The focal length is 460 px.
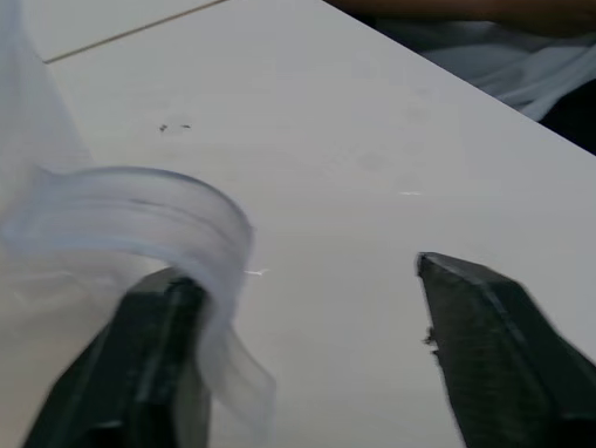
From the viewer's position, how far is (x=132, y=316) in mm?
67

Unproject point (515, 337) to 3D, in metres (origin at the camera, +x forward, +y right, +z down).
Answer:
(0.066, 0.031, 0.016)

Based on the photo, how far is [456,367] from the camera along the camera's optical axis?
8.2 centimetres

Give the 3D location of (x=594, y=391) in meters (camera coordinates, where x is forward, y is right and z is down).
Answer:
(0.062, 0.039, 0.022)

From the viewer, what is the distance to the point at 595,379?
0.205 feet

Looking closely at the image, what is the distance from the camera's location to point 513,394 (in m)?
0.065

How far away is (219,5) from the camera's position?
0.301 m

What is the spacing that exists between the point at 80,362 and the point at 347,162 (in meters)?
0.153

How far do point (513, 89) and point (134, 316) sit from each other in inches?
21.21

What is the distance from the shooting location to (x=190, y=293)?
0.071 meters

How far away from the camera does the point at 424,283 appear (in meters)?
0.100

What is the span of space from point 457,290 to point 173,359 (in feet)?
0.166

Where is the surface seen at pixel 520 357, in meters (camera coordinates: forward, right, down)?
(0.064, 0.031, 0.018)

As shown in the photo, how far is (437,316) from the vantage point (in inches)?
3.65

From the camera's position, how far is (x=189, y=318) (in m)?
0.067
